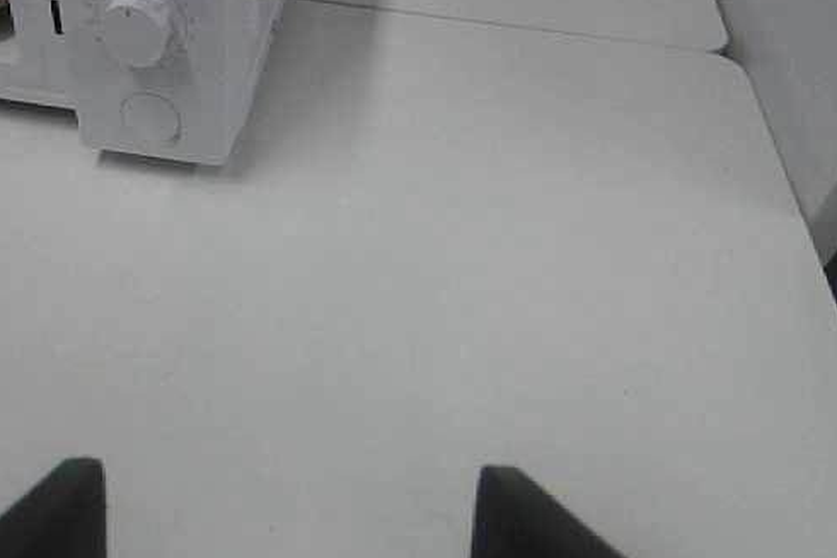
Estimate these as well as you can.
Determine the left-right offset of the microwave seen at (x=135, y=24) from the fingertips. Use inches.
left by 2.9
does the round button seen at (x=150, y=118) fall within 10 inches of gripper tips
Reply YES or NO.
NO
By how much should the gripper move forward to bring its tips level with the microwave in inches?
14.0
